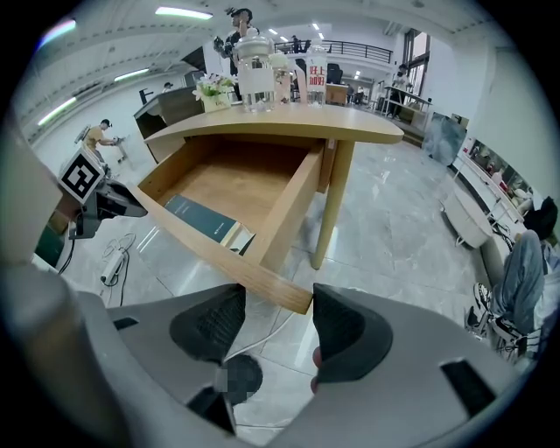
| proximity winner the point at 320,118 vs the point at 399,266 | the point at 320,118 |
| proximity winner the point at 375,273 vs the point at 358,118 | the point at 358,118 |
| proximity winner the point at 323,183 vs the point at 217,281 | the point at 323,183 |
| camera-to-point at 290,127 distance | 14.2cm |
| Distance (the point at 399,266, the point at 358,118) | 59.0cm |
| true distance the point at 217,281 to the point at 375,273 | 62.2cm |
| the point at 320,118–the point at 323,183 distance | 11.2cm |
